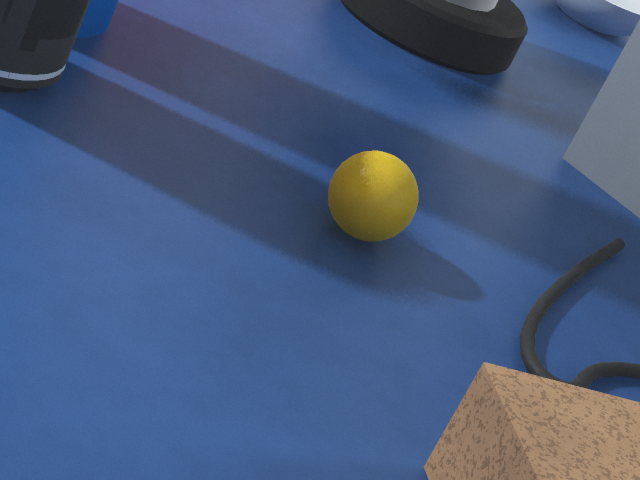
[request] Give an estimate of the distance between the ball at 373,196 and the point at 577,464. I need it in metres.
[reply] 0.213
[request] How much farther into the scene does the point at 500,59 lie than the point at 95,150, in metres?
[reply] 0.330
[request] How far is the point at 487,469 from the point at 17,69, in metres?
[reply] 0.295
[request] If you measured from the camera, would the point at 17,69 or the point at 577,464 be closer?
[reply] point at 577,464
